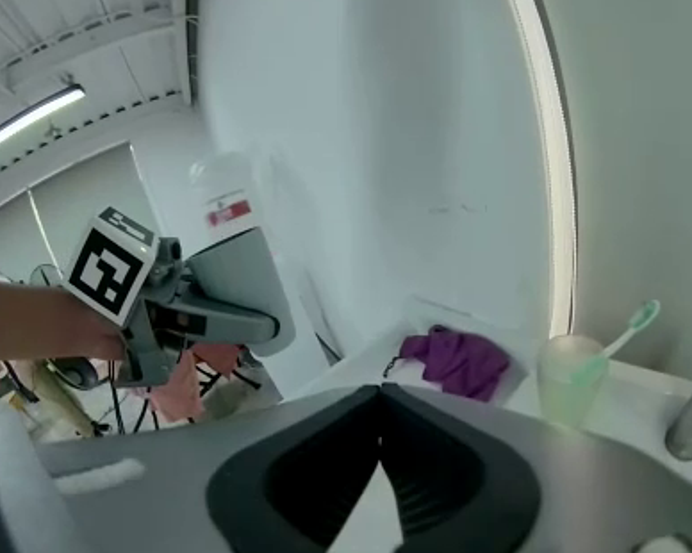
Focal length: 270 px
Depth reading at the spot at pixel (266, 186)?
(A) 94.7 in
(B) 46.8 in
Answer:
B
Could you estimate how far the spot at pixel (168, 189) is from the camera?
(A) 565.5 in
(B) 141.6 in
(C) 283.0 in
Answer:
B
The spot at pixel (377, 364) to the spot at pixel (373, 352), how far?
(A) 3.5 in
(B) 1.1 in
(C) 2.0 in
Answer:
B
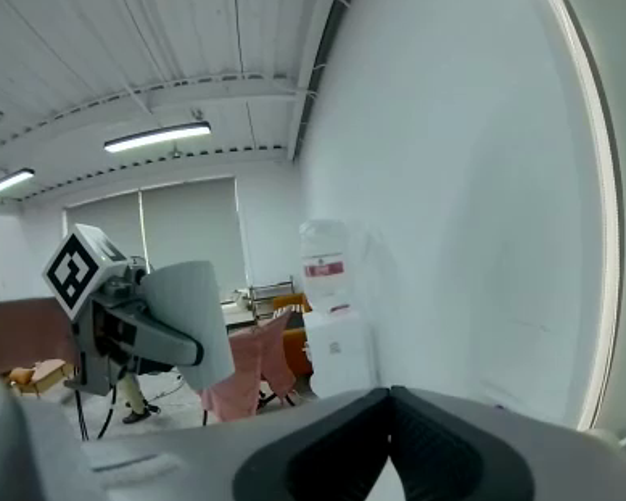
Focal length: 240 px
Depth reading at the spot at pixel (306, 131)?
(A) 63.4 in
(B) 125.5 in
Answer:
B
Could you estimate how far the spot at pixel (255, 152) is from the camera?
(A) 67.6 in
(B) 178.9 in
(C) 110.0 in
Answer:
B
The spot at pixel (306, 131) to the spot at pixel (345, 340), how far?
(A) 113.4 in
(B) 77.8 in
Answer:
A
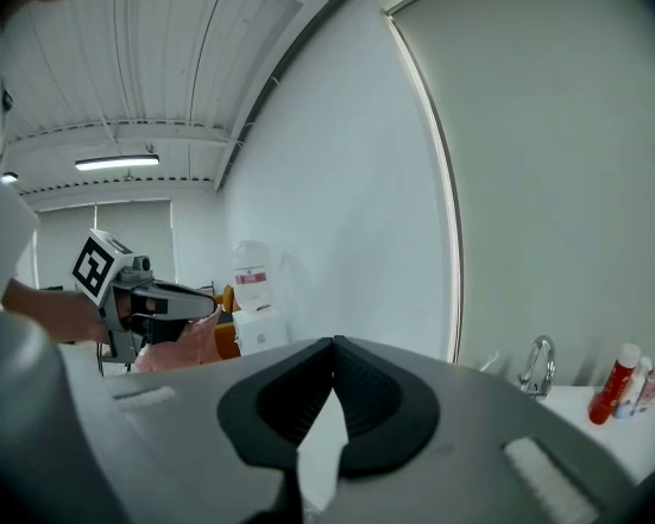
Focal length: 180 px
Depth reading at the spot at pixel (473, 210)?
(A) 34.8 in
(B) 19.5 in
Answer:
B
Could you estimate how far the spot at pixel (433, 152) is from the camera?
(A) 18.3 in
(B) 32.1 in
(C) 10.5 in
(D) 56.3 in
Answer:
A
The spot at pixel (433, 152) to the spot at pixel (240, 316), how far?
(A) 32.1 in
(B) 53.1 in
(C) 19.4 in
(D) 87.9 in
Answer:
B
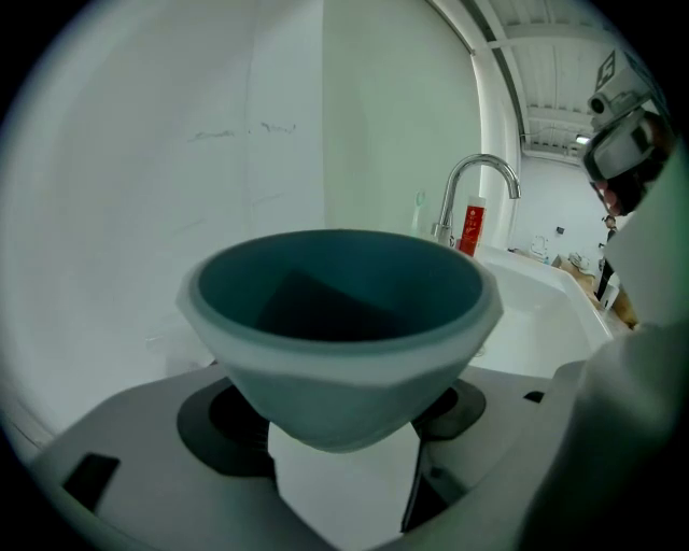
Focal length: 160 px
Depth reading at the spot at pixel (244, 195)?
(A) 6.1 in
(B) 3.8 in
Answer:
A
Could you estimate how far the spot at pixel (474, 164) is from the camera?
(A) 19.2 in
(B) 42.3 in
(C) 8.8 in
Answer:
C
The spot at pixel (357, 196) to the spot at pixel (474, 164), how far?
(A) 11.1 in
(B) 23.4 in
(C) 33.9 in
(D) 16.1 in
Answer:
A
